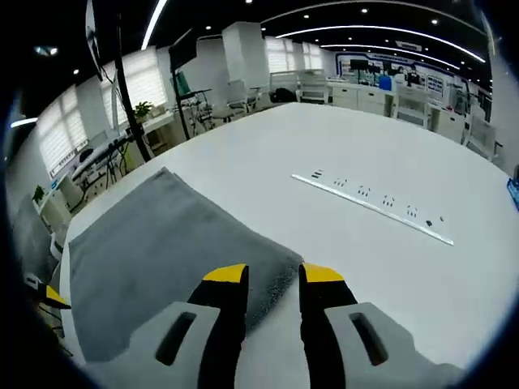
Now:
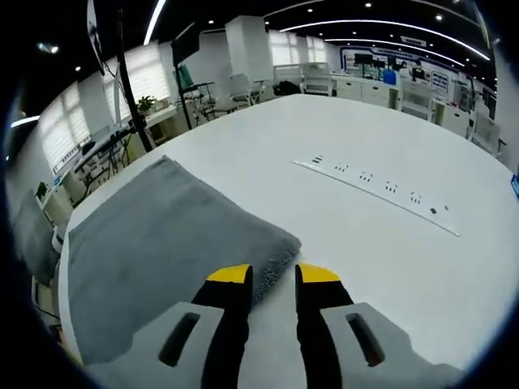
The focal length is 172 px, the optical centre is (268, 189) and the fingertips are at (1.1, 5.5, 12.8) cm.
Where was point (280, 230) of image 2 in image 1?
[281, 247]
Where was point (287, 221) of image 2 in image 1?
[290, 238]
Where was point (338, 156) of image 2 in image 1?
[336, 170]
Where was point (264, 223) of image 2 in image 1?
[266, 240]
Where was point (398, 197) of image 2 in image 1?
[395, 210]
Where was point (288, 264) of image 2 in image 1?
[293, 281]
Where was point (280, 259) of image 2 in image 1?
[284, 276]
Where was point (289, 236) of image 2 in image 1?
[292, 253]
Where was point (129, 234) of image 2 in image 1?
[131, 247]
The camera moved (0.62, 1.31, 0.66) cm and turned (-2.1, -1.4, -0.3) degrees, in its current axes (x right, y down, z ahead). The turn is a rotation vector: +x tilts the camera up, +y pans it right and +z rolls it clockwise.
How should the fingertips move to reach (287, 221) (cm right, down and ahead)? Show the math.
Match in image 1: (290, 238)
Lens distortion: small
With the camera's turn undone = (290, 238) rotated by (2.1, 1.4, 0.3) degrees = (294, 232)
Shift in y = 232 - 221 = 11 px
Pixels from centre = 232 - 189 = 43 px
Depth = (focal length × move down - pixels from centre × move ahead) / shift = (172 × 1.31 - 43 × 0.66) / 11 = (225.32 - 28.38) / 11 = 196.94 / 11 = 17.9 cm
Right of the camera = (x - centre x) × depth / focal length = (287 - 268) × 17.9 / 172 = 2.0 cm
Down from the camera = (y - centre y) × depth / focal length = (221 - 189) × 17.9 / 172 = 3.3 cm
From the fingertips = (right, down, depth) - fingertips = (2.0, 3.3, 17.9) - (1.1, 5.5, 12.8) = (0.9, -2.2, 5.1) cm
Between the fingers? no
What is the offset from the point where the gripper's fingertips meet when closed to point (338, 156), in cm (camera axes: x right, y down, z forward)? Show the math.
Match in image 1: (336, 170)
Lens distortion: small
With the camera's turn undone = (336, 170) rotated by (2.1, 1.4, 0.3) degrees = (341, 164)
Shift in y = 164 - 156 = 8 px, too small to triangulate
Estimated depth ≈ 27.9 cm
Right of the camera ≈ 12.2 cm
Down from the camera ≈ -5.7 cm
From the fingertips = (right, down, depth) - fingertips = (12.2, -5.7, 27.9) - (1.1, 5.5, 12.8) = (11.1, -11.2, 15.1) cm
Between the fingers? no
